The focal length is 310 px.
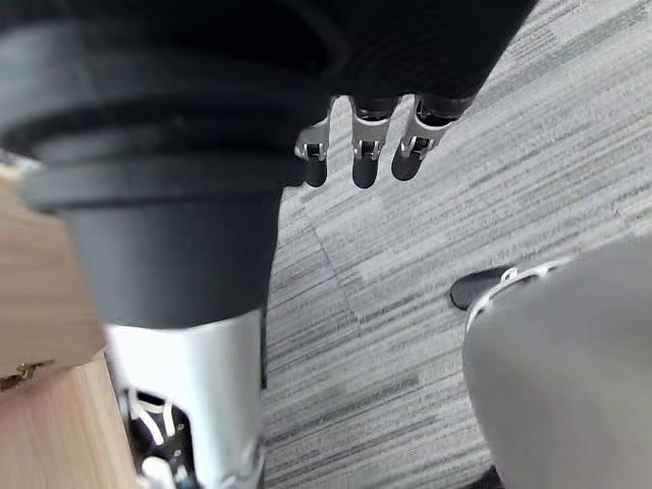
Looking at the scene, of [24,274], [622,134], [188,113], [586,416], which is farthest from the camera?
[622,134]

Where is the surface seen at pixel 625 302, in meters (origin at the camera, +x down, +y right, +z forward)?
(0.021, 0.140, 0.137)

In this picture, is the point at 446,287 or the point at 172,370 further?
the point at 446,287

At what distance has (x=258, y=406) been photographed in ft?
0.22

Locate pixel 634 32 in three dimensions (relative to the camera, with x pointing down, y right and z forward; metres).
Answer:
(-0.392, 0.552, 0.504)

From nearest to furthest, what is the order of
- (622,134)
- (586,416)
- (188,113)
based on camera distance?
(188,113) < (586,416) < (622,134)

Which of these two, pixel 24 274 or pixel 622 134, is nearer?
pixel 24 274

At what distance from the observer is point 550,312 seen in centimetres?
16.3

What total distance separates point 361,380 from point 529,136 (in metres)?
0.53

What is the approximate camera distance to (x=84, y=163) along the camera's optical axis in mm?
45

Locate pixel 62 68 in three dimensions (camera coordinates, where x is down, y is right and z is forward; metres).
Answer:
(-0.025, -0.034, 0.040)

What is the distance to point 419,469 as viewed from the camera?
1.727 feet

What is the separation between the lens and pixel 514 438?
0.13m

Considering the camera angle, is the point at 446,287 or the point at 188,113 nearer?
the point at 188,113

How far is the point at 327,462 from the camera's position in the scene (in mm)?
571

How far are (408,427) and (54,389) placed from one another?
676 mm

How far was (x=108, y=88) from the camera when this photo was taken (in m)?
0.04

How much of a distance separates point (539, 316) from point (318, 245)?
1.580 feet

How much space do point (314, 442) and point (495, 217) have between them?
1.742ft

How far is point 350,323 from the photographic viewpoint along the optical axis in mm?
590

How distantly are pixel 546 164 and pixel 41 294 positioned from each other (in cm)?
81.0

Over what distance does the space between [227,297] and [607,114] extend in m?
0.71

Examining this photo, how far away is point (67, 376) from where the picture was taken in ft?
2.05
